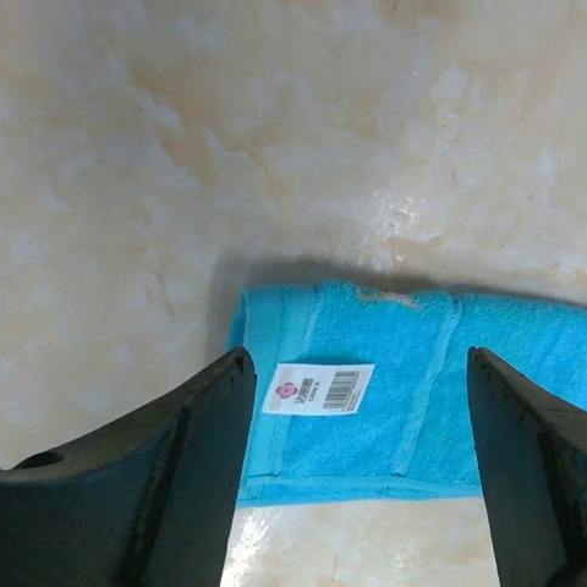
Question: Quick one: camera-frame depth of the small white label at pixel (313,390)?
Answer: 24.1 centimetres

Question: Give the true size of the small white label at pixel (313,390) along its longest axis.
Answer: 4.6 centimetres

